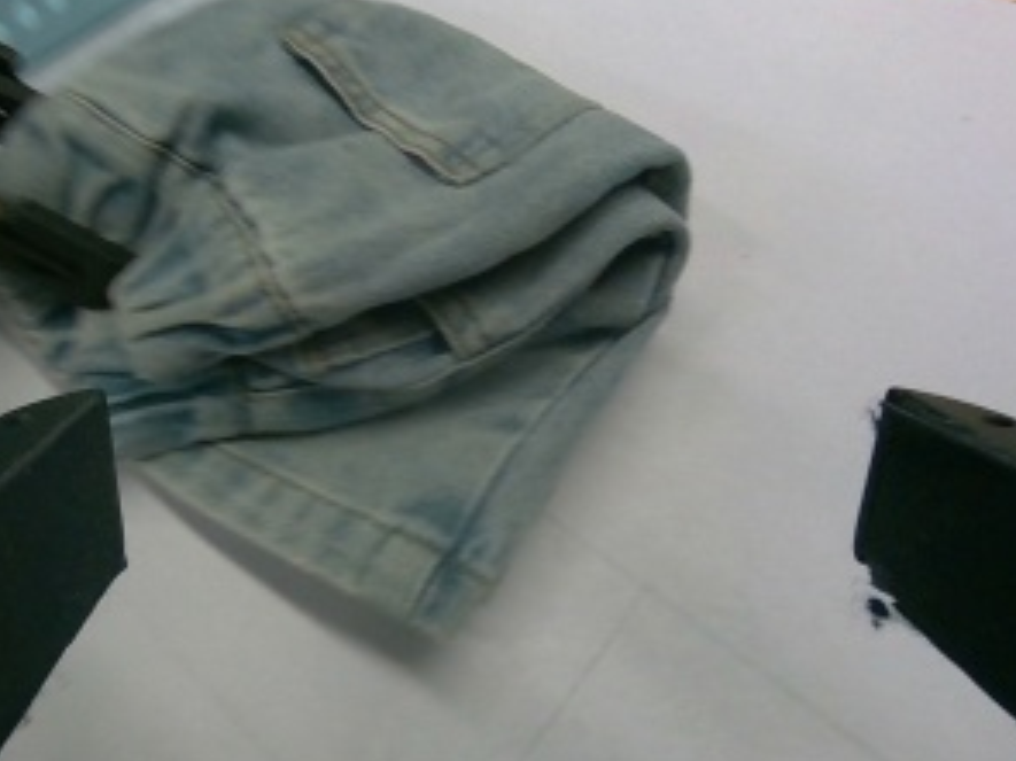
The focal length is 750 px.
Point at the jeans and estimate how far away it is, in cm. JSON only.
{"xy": [377, 266], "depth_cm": 18.1}
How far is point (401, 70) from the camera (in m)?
0.24
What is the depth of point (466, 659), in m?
0.19
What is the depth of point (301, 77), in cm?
23.6
